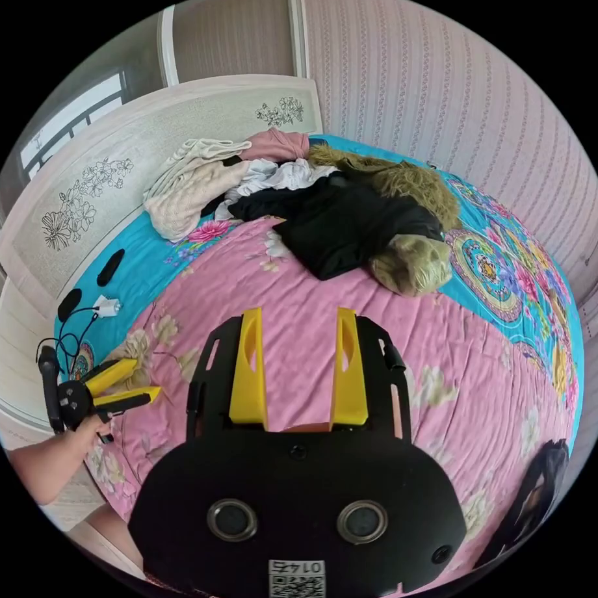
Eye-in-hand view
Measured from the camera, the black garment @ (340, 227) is 13.8 inches away.
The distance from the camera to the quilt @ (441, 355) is 9.7 inches.
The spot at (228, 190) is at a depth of 18.3 inches.
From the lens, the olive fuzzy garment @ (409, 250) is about 10.3 inches away.
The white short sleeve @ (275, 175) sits 17.9 inches from the camera.
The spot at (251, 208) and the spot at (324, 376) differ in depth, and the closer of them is the spot at (324, 376).
